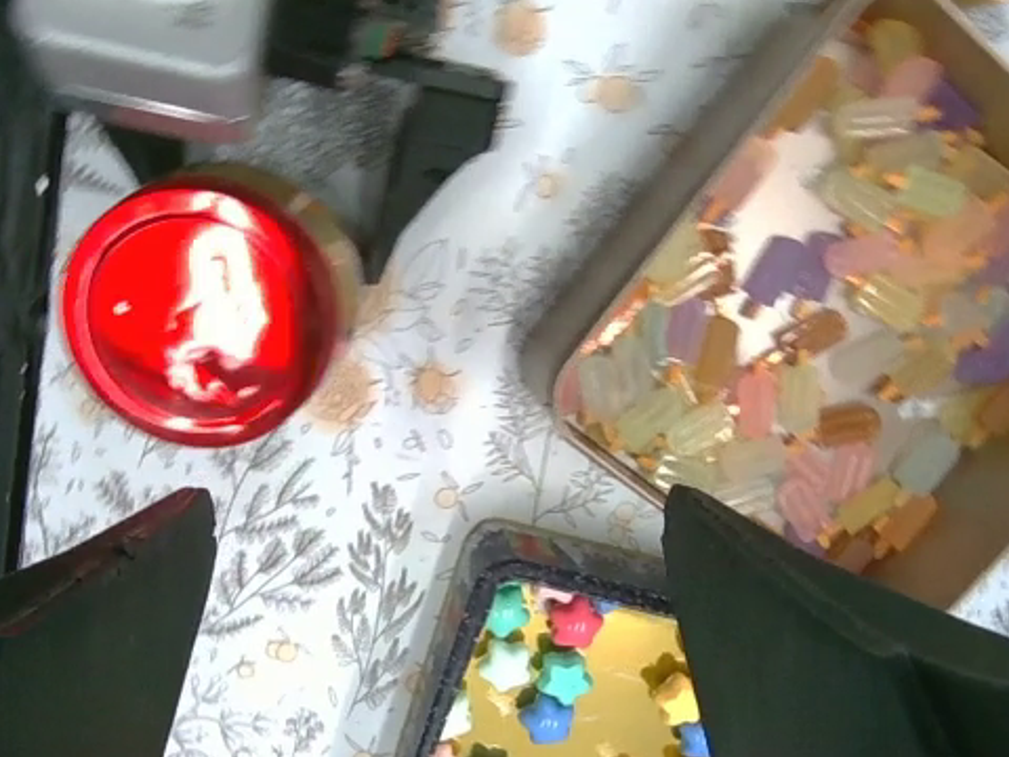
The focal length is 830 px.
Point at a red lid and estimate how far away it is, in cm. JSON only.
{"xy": [200, 308], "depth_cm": 18.8}
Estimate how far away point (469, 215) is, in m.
0.318
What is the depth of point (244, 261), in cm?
18.7
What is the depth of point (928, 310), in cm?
33.2
